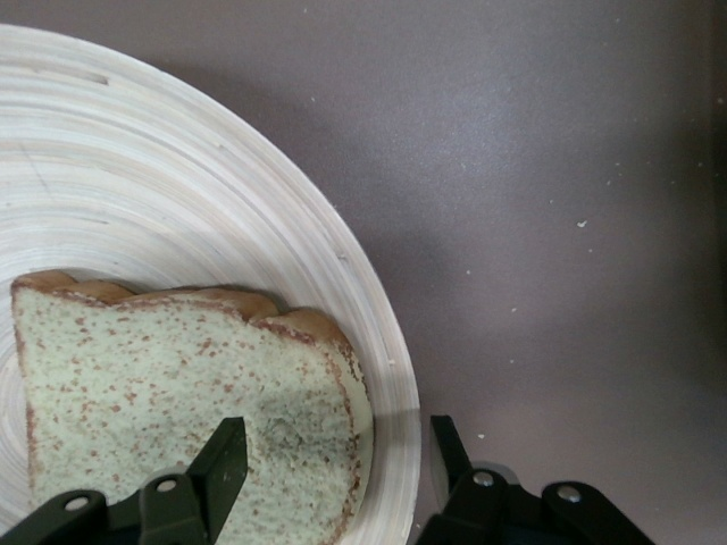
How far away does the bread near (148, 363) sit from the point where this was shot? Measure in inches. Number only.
7
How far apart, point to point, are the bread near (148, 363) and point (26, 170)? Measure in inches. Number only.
3
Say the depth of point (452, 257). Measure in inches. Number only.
8
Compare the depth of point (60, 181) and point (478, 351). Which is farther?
point (478, 351)
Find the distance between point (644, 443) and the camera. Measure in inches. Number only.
8
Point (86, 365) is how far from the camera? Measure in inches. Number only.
7
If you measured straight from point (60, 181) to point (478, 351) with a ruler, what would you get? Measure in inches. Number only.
7
